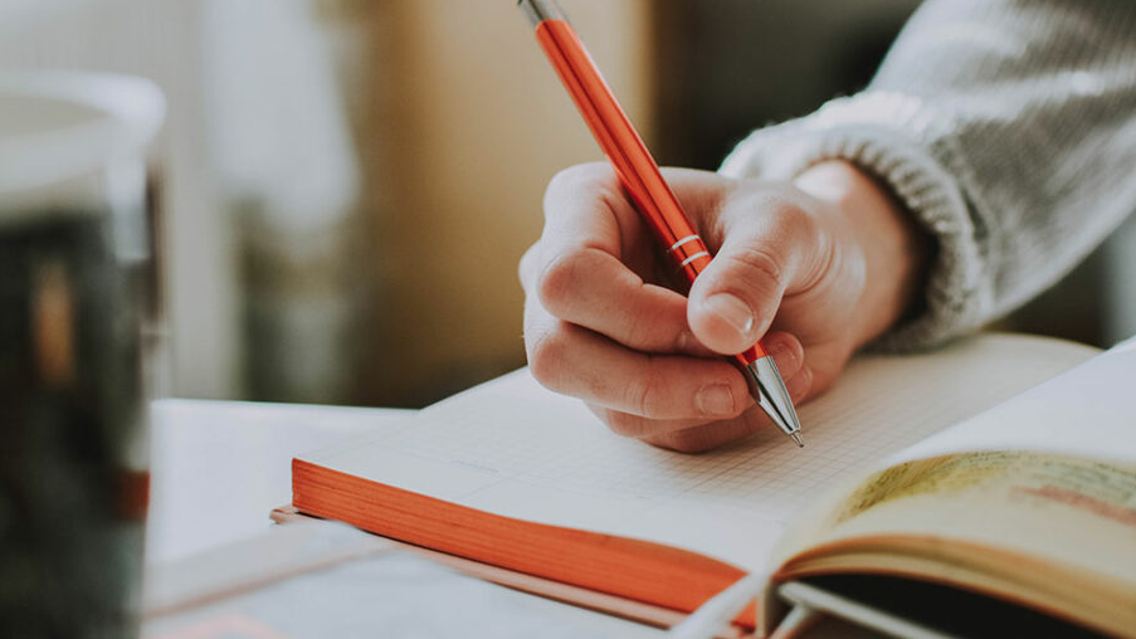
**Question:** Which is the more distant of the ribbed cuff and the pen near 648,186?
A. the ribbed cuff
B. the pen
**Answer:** A. the ribbed cuff

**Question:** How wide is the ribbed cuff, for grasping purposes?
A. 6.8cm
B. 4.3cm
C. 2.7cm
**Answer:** A. 6.8cm

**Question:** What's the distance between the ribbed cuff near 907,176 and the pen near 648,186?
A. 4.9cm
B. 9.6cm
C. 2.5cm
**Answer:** B. 9.6cm

